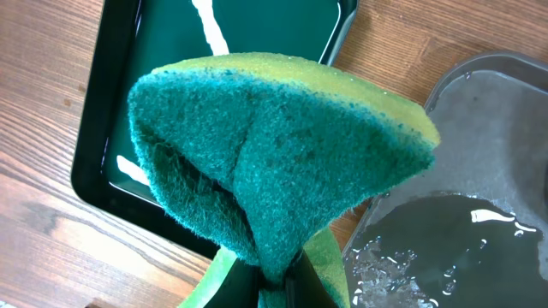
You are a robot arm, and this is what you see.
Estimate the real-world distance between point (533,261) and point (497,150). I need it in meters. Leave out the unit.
0.121

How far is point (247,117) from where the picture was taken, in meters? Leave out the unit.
0.063

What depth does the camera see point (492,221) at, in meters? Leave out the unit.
0.263

